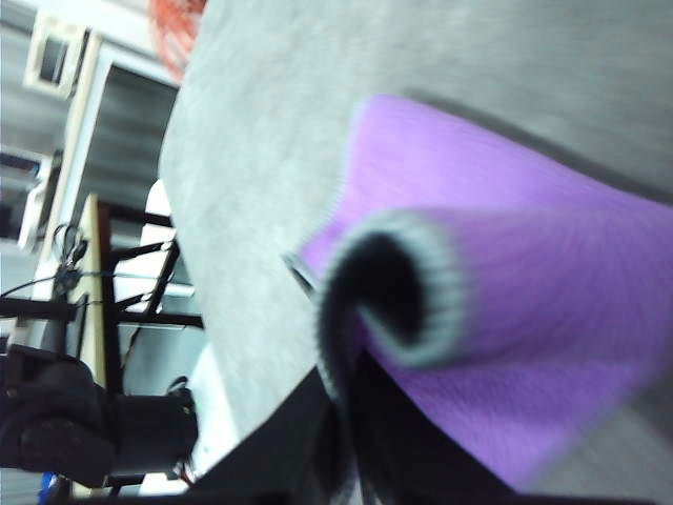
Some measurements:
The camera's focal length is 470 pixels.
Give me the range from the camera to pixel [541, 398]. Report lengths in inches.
5.8 in.

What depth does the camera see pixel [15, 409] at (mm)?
312 mm.

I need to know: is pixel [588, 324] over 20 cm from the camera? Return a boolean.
False

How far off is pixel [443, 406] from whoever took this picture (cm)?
16.7 cm.

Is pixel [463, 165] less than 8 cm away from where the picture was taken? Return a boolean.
False

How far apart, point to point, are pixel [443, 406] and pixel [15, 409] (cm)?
29.4 cm.

